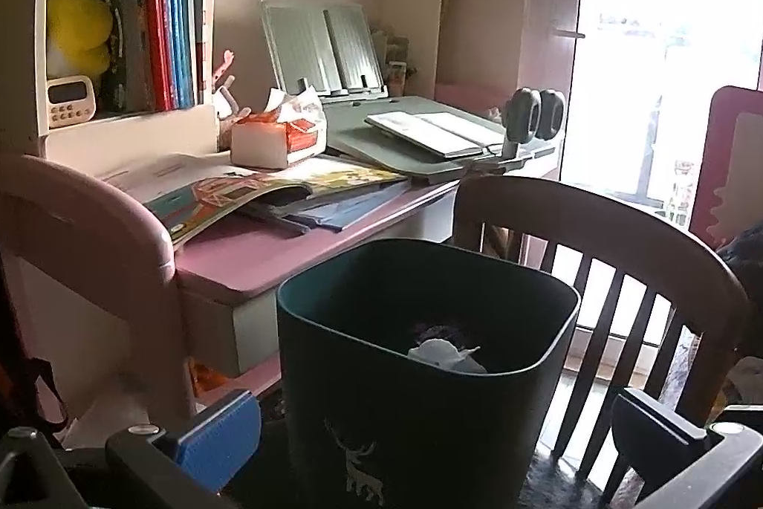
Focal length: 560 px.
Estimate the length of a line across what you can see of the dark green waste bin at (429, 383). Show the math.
Actual size: about 21.0 cm
Edges: (283, 388), (550, 398)
Size in the image = sqrt((550 - 283)^2 + (398 - 388)^2) = 267 px
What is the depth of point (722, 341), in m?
0.487
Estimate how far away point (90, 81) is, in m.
0.608
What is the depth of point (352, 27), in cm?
115.9
